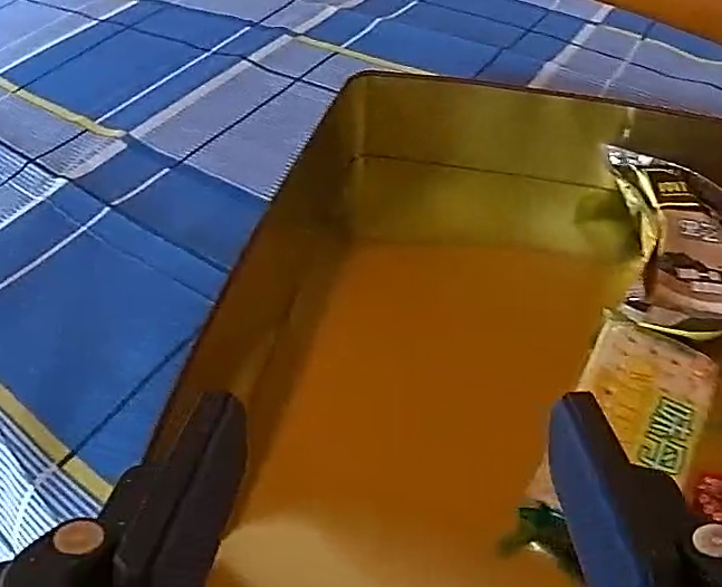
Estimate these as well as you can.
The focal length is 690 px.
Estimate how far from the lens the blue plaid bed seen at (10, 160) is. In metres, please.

0.365 m

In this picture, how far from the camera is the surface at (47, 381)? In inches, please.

10.1 in

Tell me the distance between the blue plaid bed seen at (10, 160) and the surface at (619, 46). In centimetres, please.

42.7 cm

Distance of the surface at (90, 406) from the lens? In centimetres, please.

25.0 cm

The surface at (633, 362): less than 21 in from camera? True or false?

true

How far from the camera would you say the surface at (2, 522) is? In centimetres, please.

22.4 cm

